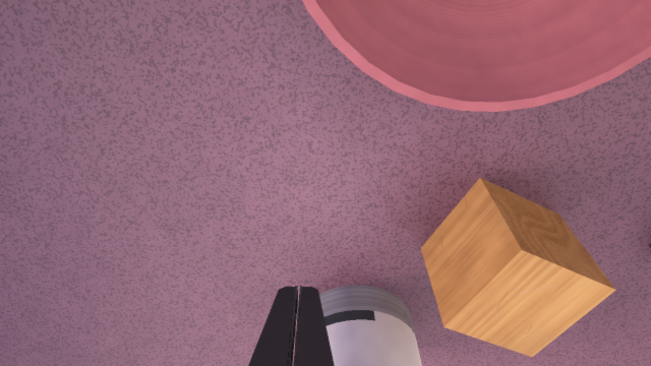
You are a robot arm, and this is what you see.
Question: Where along the depth axis is the surface at 556,150, counting from the camera? Give it in cm.
Answer: 17.1

Question: Given the block @ 511,270 and the surface at 121,189, return the one closer to the camera.
Answer: block @ 511,270

Question: At what distance from the camera does the surface at 607,61 appear? Give it in cm.
Answer: 12.4

Question: What distance separates the surface at 6,8 from the camera? Give it in cm.
Answer: 13.8

Question: Checking: how far is the surface at 604,169 from my camera right now? Give it in cm.
Answer: 17.7

Question: In this image, is the surface at 118,233 over 50 cm away from the camera? Write 1 for yes and 0 for no.
Answer: 0

Question: What distance separates the surface at 497,22 from the camera? Give it in cm.
Answer: 13.5

